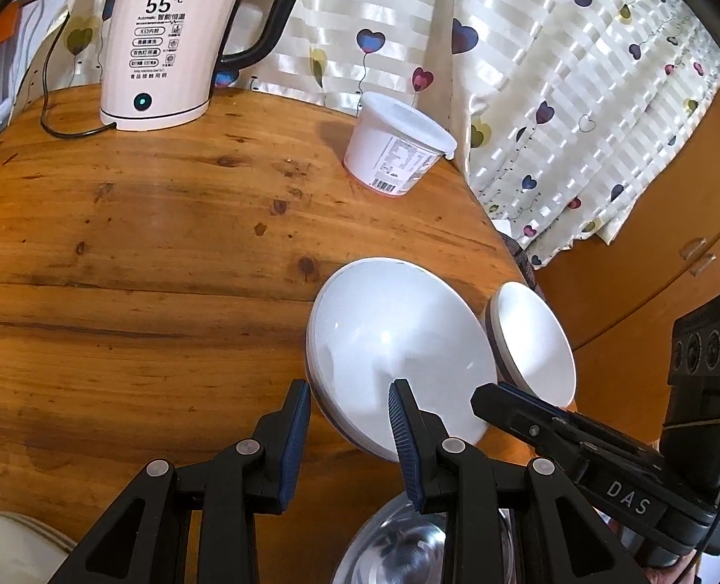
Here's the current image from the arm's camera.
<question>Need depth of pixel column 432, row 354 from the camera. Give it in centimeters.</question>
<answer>Around 17.8 centimeters.</answer>
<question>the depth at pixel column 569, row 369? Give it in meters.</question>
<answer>Around 0.217 meters.</answer>
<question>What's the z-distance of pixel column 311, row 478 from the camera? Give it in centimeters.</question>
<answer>Around 14.2 centimeters.</answer>
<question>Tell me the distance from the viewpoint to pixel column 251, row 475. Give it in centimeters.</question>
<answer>Around 6.7 centimeters.</answer>
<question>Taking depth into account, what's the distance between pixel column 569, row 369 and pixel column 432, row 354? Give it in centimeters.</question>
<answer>Around 15.1 centimeters.</answer>
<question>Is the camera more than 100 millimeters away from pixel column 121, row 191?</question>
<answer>Yes.</answer>
